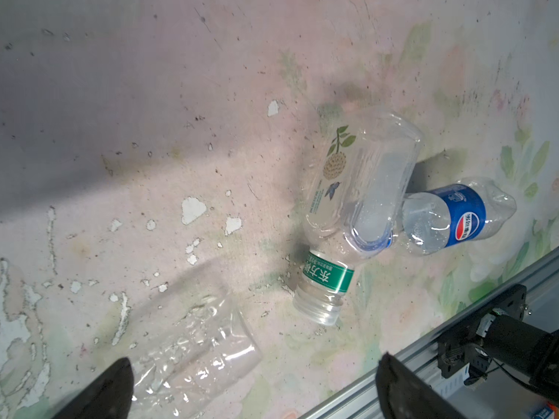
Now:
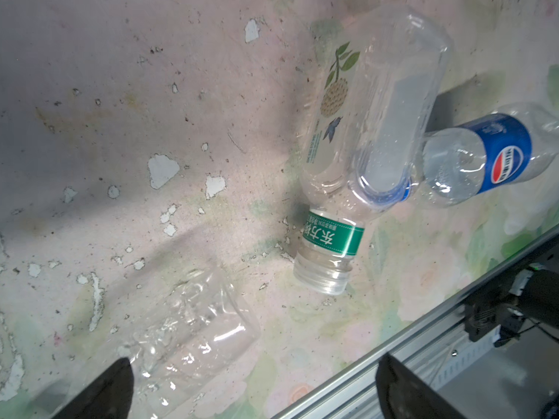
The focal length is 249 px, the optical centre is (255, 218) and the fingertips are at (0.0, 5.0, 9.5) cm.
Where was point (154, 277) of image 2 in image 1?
[174, 299]
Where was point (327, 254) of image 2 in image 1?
[323, 289]
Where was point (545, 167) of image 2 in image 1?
[498, 229]
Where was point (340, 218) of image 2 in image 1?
[335, 260]
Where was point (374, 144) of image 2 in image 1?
[364, 206]
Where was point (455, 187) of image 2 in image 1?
[427, 241]
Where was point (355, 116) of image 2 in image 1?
[351, 183]
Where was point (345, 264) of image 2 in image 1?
[338, 299]
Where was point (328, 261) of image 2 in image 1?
[323, 295]
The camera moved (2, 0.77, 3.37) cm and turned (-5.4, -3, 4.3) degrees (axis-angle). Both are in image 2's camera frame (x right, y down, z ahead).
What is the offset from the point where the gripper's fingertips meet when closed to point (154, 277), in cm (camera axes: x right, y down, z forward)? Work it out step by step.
Match in image 1: (174, 299)
Lens distortion: small
With the camera's turn undone = (174, 299) rotated by (5.4, 3, -4.3) degrees = (195, 278)
Parallax in x = 195 - 154 = 41 px
Pixels from centre = 195 - 255 = -60 px
Depth = (focal length × move right - pixels from centre × move ahead) / parallax = (249 × 2 - (-60) × 3.37) / 41 = (498 - (-202.2)) / 41 = 700.2 / 41 = 17.1 cm
Right of the camera ≈ -6.9 cm
Down from the camera ≈ 3.7 cm
From the fingertips = (right, down, depth) - fingertips = (-6.9, 3.7, 17.1) - (0.0, 5.0, 9.5) = (-6.9, -1.3, 7.6) cm
Would the fingertips close on that exact spot? no
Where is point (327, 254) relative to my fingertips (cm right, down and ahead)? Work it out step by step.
Match in image 1: (323, 289)
Lens distortion: small
With the camera's turn undone = (323, 289) rotated by (5.4, 3, -4.3) degrees = (340, 259)
Parallax in x = 340 - 327 = 13 px
Pixels from centre = 340 - 255 = 85 px
Depth = (focal length × move right - pixels from centre × move ahead) / parallax = (249 × 2 - 85 × 3.37) / 13 = (498 - 286.45) / 13 = 211.55 / 13 = 16.3 cm
Right of the camera ≈ 4.8 cm
Down from the camera ≈ 2.2 cm
From the fingertips = (right, down, depth) - fingertips = (4.8, 2.2, 16.3) - (0.0, 5.0, 9.5) = (4.8, -2.8, 6.8) cm
Would the fingertips close on that exact spot? no
